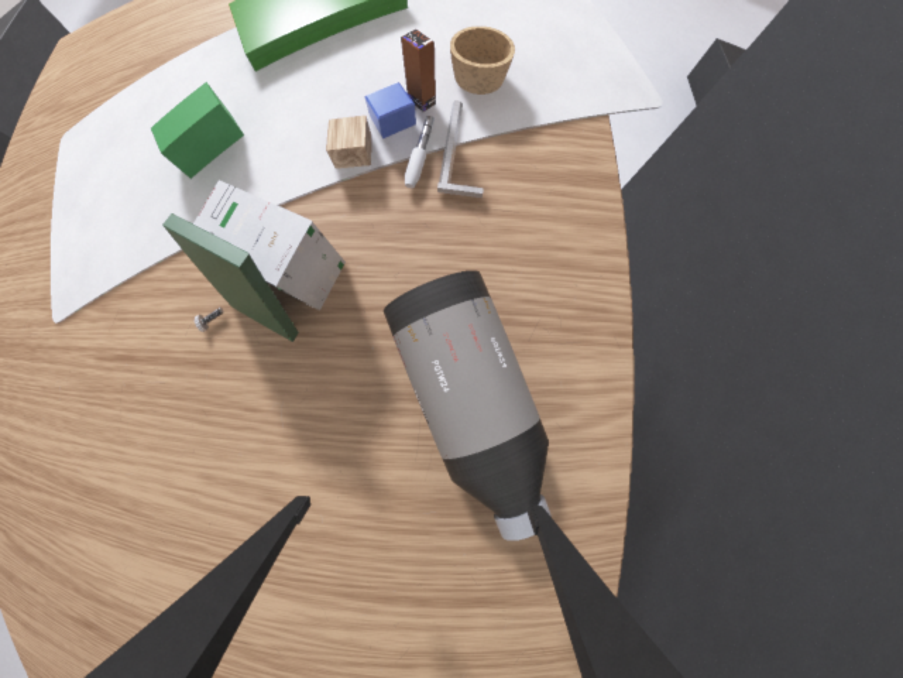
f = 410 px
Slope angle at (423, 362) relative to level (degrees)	38 degrees
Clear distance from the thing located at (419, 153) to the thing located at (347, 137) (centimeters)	2.6 centimeters
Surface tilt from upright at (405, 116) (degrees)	1 degree
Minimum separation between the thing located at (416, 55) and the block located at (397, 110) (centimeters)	0.5 centimeters
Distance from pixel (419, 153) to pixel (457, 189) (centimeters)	3.6 centimeters
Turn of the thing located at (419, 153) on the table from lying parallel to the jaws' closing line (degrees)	79 degrees
